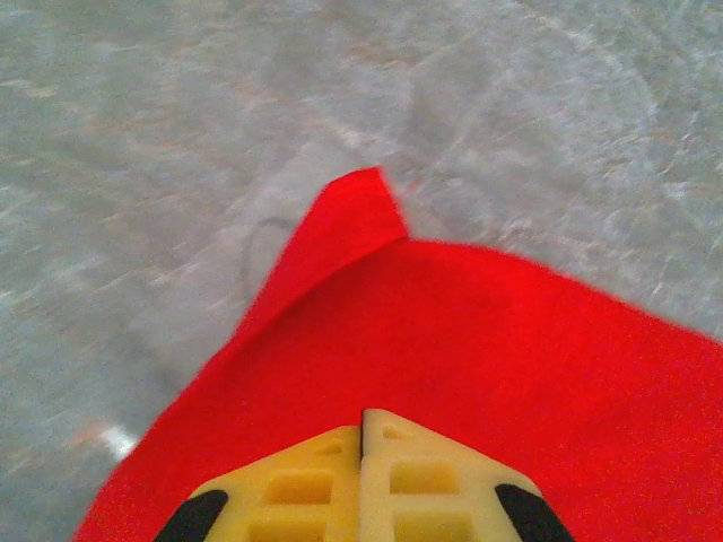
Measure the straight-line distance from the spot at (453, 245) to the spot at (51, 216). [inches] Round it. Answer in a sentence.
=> The 3D distance between the spot at (453, 245) and the spot at (51, 216) comes to 5 inches.
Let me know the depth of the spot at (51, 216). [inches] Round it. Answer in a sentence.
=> The depth of the spot at (51, 216) is 5 inches.
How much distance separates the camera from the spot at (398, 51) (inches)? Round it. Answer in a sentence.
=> The spot at (398, 51) sits 5 inches from the camera.
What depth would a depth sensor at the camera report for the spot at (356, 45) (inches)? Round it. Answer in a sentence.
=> Seen from the camera, the spot at (356, 45) lies at a depth of 5 inches.
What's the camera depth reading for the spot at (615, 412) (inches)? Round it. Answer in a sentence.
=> Measured from the camera, the spot at (615, 412) is 5 inches away.
